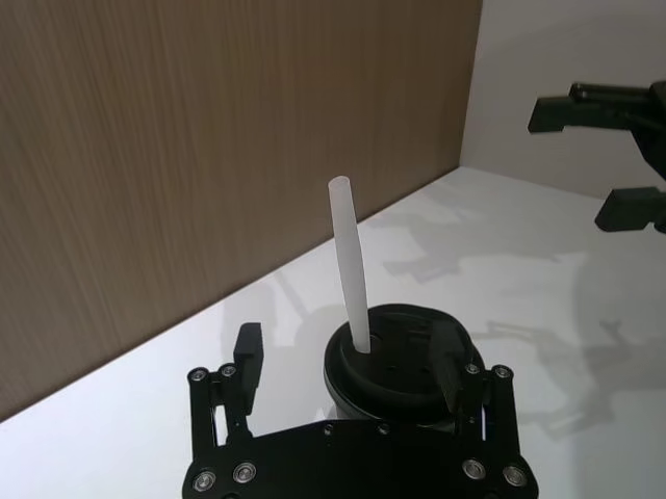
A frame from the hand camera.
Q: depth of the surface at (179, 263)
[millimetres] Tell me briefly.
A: The z-distance from the camera to the surface at (179, 263) is 386 millimetres.
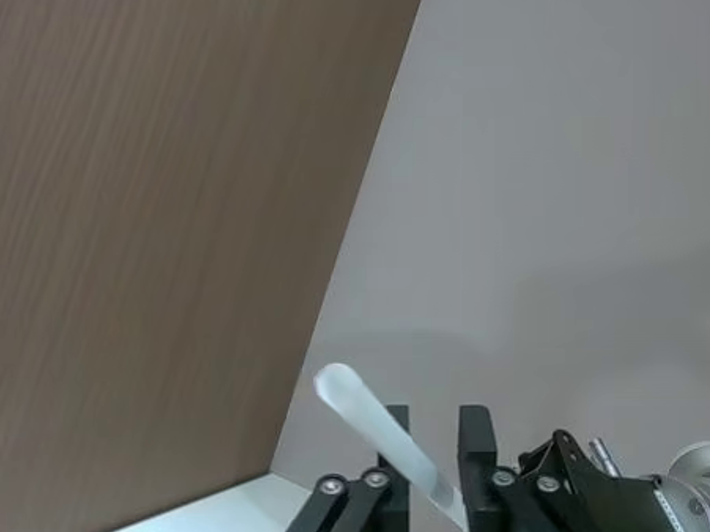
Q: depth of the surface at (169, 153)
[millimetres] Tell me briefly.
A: The z-distance from the camera to the surface at (169, 153) is 514 millimetres.
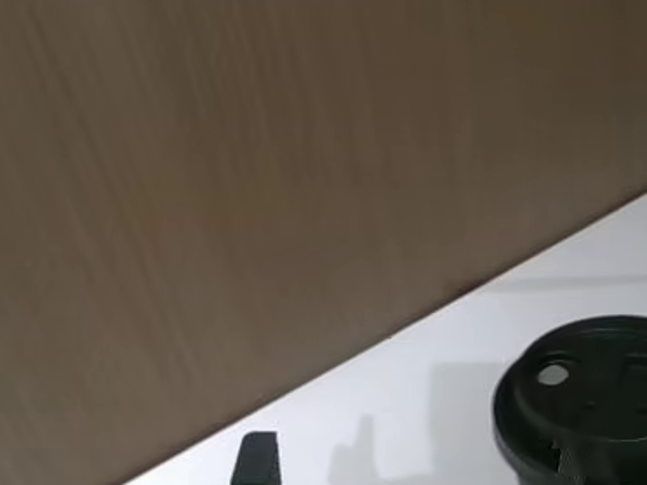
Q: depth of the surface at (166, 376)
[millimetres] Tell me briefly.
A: The z-distance from the camera to the surface at (166, 376) is 406 millimetres.
